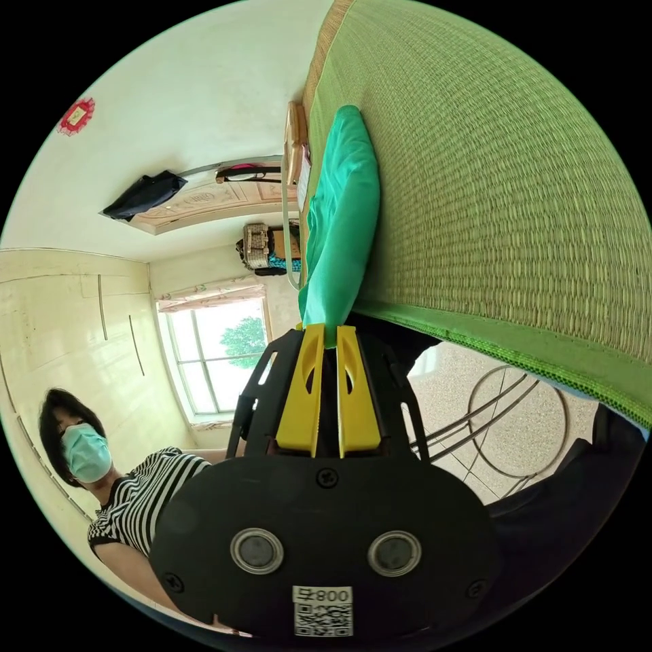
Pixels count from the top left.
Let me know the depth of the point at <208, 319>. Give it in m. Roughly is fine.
Approximately 3.3 m.

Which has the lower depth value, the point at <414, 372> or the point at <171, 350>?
The point at <414, 372>.

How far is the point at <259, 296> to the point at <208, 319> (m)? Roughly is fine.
Approximately 1.2 m.

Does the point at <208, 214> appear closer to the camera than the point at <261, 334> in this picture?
Yes.

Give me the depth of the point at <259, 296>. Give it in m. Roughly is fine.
Approximately 3.2 m.

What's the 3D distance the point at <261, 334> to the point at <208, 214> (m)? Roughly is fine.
Approximately 2.3 m.

